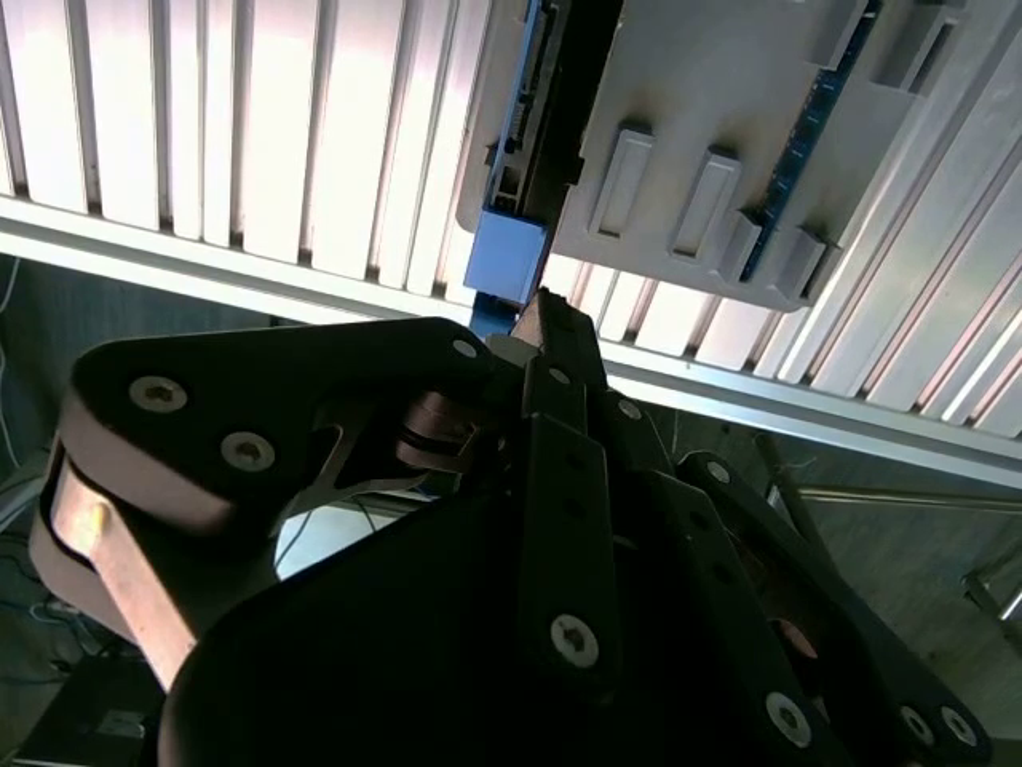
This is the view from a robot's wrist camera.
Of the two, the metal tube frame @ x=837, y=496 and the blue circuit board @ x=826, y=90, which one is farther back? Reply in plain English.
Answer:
Of the metal tube frame @ x=837, y=496 and the blue circuit board @ x=826, y=90, the camera is farther from the metal tube frame.
